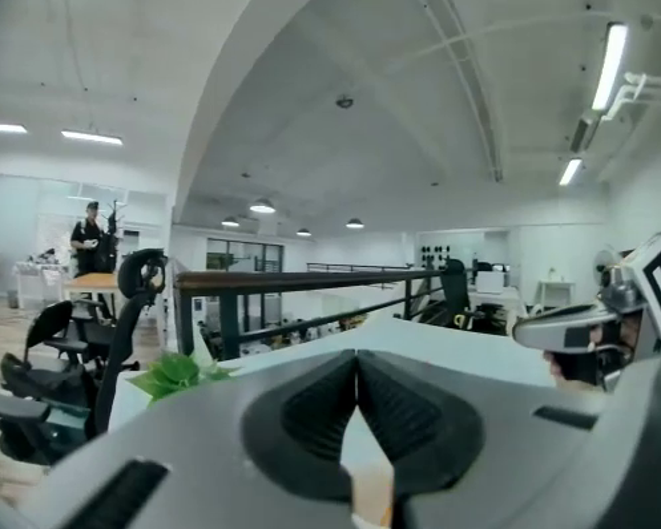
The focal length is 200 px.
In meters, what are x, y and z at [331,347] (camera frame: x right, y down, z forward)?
(0.001, 0.314, 0.732)

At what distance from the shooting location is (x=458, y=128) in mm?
2571

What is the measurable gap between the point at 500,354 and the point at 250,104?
3.881m

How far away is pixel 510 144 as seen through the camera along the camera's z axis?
7.895 ft

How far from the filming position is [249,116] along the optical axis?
9.061 ft

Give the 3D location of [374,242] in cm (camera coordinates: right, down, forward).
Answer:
(129.4, -65.0, 578.9)

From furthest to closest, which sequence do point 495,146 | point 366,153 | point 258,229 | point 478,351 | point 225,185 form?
point 258,229, point 225,185, point 366,153, point 495,146, point 478,351

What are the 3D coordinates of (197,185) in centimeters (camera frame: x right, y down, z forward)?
(-364.0, -205.6, 475.6)

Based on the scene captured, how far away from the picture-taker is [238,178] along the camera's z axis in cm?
476.0

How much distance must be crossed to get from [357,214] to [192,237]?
4.964 m

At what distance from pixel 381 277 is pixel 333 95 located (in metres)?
2.724

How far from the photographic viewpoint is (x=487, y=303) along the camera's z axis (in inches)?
70.47

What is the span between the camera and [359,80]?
1.975 metres

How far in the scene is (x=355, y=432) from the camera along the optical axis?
315 mm

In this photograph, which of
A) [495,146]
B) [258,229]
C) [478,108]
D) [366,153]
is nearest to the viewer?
[478,108]

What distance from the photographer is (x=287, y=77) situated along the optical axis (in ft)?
6.596

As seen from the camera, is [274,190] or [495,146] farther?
[274,190]

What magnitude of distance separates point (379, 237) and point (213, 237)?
5006mm

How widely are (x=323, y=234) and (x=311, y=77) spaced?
14.417 feet

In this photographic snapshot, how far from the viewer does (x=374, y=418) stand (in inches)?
3.14

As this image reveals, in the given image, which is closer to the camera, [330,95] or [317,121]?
[330,95]

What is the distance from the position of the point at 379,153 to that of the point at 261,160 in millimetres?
2633

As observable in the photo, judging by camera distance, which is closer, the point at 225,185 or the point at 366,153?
the point at 366,153
